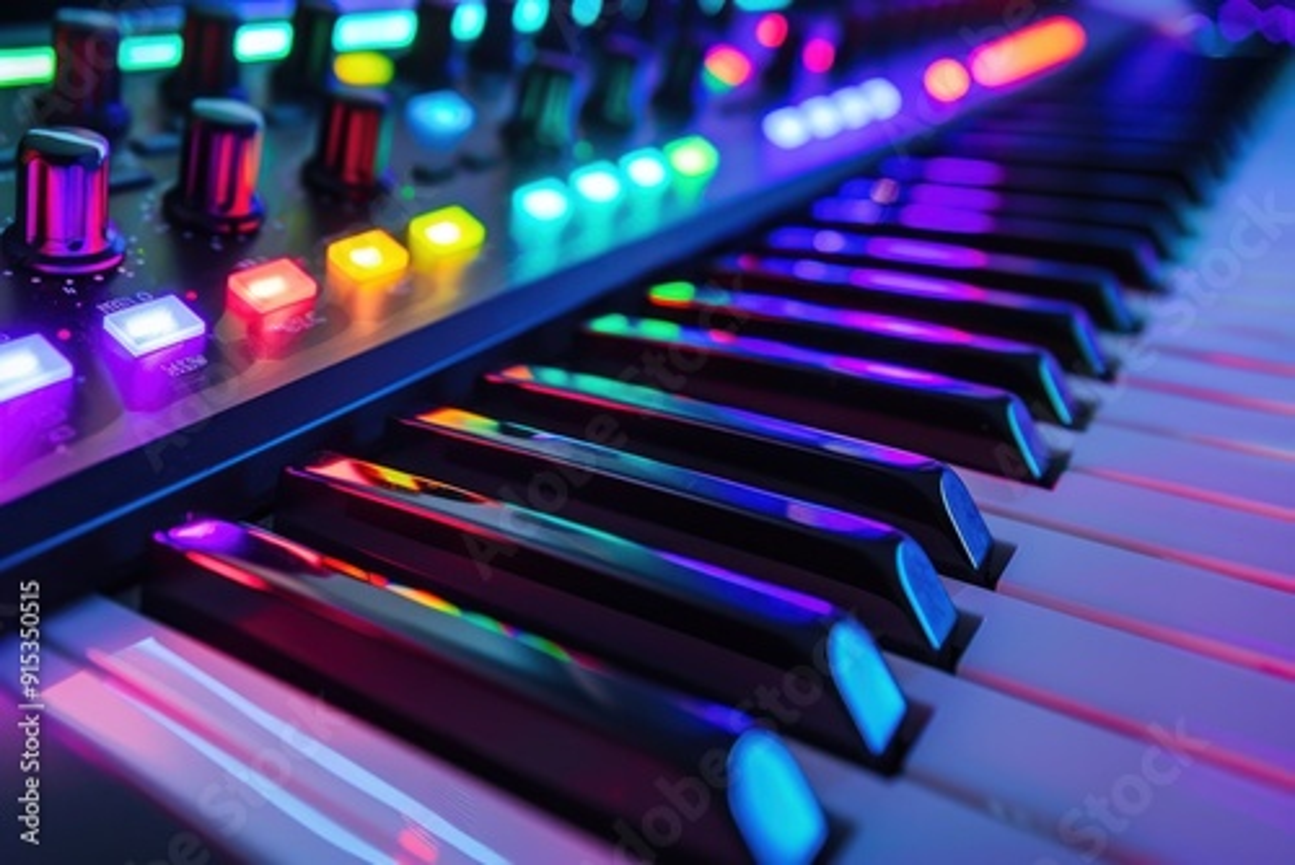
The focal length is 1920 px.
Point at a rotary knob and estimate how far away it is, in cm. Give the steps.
Position in the image: (218, 169)
Edges: (211, 231), (226, 99)
Span in pixels = √((226 − 211)² + (231 − 99)²) = 133 px
Physical span ≈ 1.7 cm
Distance = focal length × physical span ÷ span in pixels = 1920 × 1.7 ÷ 133 = 24.5 cm
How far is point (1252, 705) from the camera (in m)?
0.214
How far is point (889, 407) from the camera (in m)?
0.271
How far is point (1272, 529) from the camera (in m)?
0.255
